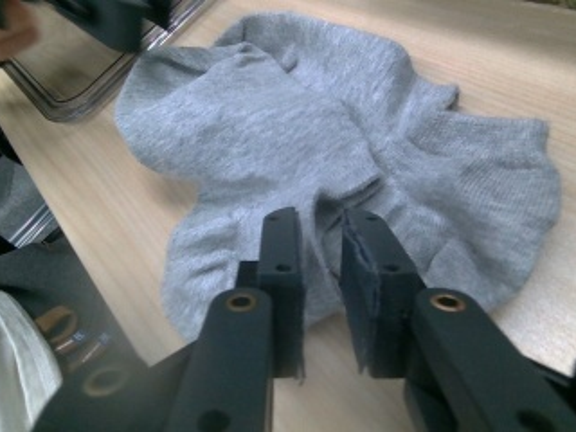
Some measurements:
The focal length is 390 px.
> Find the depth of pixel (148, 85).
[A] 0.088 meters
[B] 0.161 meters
B
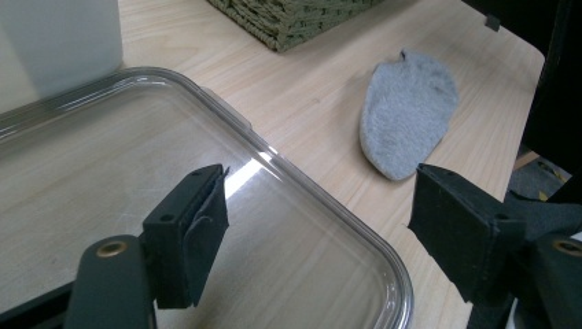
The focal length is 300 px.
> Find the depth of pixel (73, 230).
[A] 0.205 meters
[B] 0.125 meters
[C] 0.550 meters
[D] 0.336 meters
B
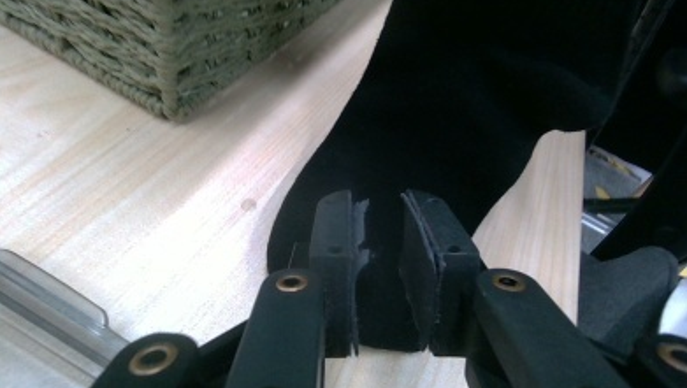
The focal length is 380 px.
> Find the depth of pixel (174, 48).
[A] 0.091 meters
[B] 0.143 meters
B
